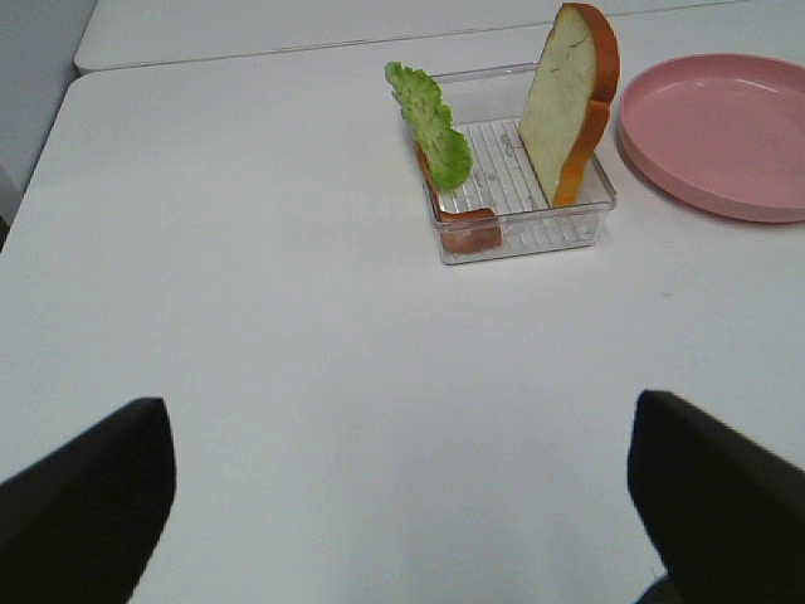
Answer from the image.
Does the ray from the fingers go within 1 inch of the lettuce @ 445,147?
no
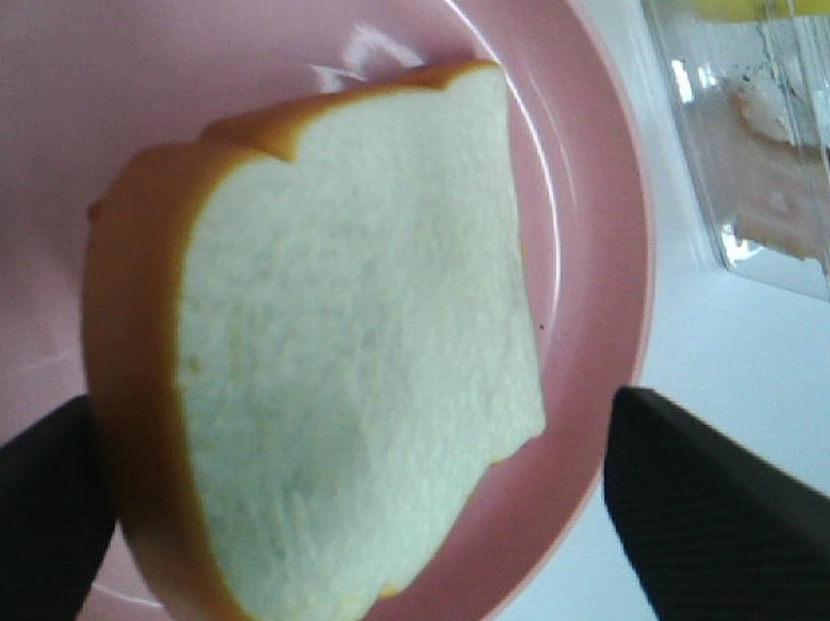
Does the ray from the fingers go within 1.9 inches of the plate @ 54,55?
no
